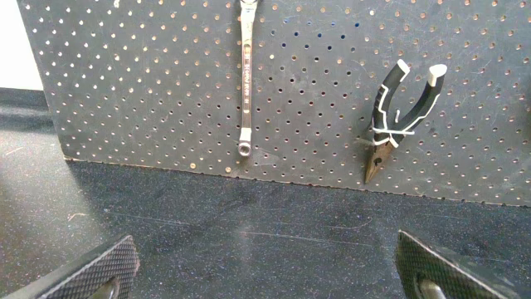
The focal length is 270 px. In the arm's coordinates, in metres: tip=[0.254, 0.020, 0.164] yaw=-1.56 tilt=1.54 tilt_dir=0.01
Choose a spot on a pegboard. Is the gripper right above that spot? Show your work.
Pegboard: at (138, 57)
Spot straight below the gripper: below the image
Gap right in the image ≈ -0.171 m
Gap up in the image ≈ 0.270 m
Image right, in the arm's axes = (cos(yaw), sin(yaw)) = (cos(-1.56), sin(-1.56)) = (0.011, -1.000)
Image up, in the arm's axes = (-sin(yaw), cos(yaw)) = (1.000, 0.011)
Move = gap right · image right + gap up · image up = -0.171 · (0.011, -1.000) + 0.270 · (1.000, 0.011) = (0.268, 0.174) m
Target = tip + move = (0.254, 0.020) + (0.268, 0.174) = (0.522, 0.194) m
Length of the move = √(0.268² + 0.174²) = 0.320 m
Lined up (within 0.02 m)? 0.320 ≥ 0.02, so no
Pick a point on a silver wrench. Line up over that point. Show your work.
Silver wrench: at (246, 42)
Spot straight below the gripper: below the image
Gap right in the image ≈ -0.035 m
Gap up in the image ≈ 0.252 m
Image right, in the arm's axes = (cos(yaw), sin(yaw)) = (cos(-1.56), sin(-1.56)) = (0.011, -1.000)
Image up, in the arm's axes = (-sin(yaw), cos(yaw)) = (1.000, 0.011)
Move = gap right · image right + gap up · image up = -0.035 · (0.011, -1.000) + 0.252 · (1.000, 0.011) = (0.252, 0.038) m
Target = tip + move = (0.254, 0.020) + (0.252, 0.038) = (0.506, 0.058) m
Length of the move = √(0.252² + 0.038²) = 0.255 m
Lined up already (within 0.02 m)? 0.255 ≥ 0.02, so no
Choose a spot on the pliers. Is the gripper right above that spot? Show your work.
Pliers: at (392, 132)
Spot straight below the gripper: below the image
Gap right in the image ≈ 0.136 m
Gap up in the image ≈ 0.216 m
Image right, in the arm's axes = (cos(yaw), sin(yaw)) = (cos(-1.56), sin(-1.56)) = (0.011, -1.000)
Image up, in the arm's axes = (-sin(yaw), cos(yaw)) = (1.000, 0.011)
Move = gap right · image right + gap up · image up = 0.136 · (0.011, -1.000) + 0.216 · (1.000, 0.011) = (0.217, -0.134) m
Target = tip + move = (0.254, 0.020) + (0.217, -0.134) = (0.471, -0.114) m
Length of the move = √(0.217² + (-0.134)²) = 0.255 m
Lined up (within 0.02 m)? 0.255 ≥ 0.02, so no
